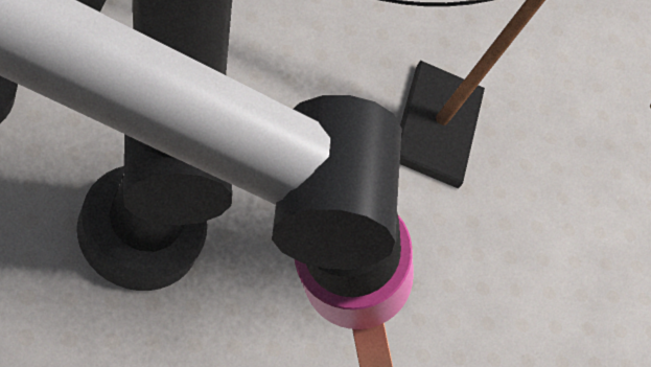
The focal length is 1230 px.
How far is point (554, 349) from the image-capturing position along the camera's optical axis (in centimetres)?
119.6

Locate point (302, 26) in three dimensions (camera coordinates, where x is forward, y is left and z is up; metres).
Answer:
(1.285, 0.024, 0.164)

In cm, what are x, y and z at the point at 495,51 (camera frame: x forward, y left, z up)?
(115.4, -15.9, 12.3)

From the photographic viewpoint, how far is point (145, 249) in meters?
1.060

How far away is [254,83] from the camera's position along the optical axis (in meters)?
1.230

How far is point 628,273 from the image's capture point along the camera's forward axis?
4.168ft

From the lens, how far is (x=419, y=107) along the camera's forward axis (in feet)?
4.150

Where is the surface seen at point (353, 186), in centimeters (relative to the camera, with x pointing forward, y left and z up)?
(53.8, -1.2, -0.1)

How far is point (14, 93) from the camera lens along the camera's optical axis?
3.630ft

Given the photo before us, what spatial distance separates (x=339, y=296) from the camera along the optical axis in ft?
2.235

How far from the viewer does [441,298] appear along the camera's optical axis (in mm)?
1182

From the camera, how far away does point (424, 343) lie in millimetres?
1152
